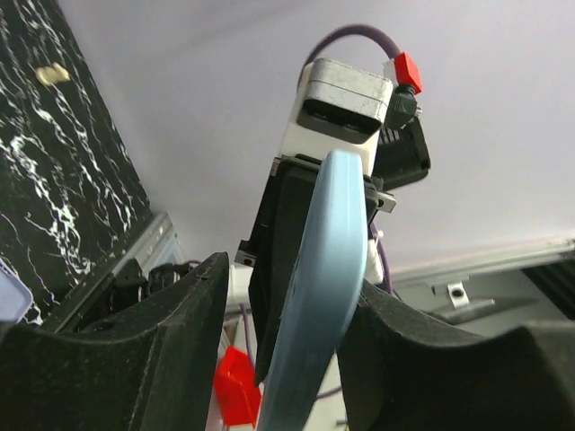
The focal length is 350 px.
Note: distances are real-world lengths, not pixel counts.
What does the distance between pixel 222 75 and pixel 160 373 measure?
68.1 centimetres

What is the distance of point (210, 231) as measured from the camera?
0.848m

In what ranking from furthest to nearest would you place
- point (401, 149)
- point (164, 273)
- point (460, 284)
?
1. point (460, 284)
2. point (164, 273)
3. point (401, 149)

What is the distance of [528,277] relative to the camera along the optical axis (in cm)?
328.0

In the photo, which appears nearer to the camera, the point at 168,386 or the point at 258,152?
the point at 168,386

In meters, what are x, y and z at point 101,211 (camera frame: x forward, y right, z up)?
(0.610, -0.312, 0.012)

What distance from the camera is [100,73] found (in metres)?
0.677

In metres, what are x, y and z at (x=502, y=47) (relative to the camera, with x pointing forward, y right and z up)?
(0.606, 0.387, 0.299)

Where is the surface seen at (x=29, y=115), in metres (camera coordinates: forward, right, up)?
(0.496, -0.360, 0.147)

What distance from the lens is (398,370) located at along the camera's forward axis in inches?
2.38

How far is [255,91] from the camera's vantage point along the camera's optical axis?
2.224ft

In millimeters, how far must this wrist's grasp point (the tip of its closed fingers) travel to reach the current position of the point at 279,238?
52

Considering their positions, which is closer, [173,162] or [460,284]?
[173,162]

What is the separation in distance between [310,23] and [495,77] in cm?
35.0

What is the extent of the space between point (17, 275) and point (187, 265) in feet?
0.728

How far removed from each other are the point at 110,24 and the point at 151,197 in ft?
1.134

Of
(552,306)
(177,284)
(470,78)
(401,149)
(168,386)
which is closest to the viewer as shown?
(168,386)

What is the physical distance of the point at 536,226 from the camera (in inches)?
31.27

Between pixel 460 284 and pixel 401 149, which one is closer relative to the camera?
pixel 401 149

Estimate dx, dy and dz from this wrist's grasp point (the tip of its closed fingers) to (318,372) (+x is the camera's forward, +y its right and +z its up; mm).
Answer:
(-48, 13, -26)

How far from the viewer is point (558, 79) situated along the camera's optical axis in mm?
628

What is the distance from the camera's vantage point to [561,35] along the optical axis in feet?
1.943

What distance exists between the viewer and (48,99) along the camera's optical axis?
541 mm

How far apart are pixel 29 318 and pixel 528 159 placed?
899 mm

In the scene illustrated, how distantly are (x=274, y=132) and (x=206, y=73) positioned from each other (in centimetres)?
17.2

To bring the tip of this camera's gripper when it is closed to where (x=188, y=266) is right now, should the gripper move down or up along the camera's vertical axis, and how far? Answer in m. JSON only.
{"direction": "down", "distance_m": 0.059}

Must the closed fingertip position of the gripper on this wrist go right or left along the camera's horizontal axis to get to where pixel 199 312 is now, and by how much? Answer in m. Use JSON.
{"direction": "left", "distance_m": 0.020}
